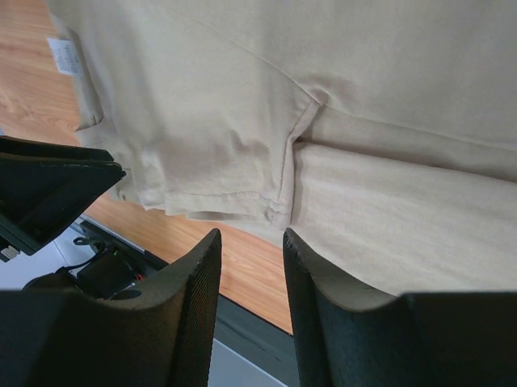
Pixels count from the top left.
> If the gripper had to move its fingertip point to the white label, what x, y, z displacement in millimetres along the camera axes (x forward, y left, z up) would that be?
[120, 163, 139]
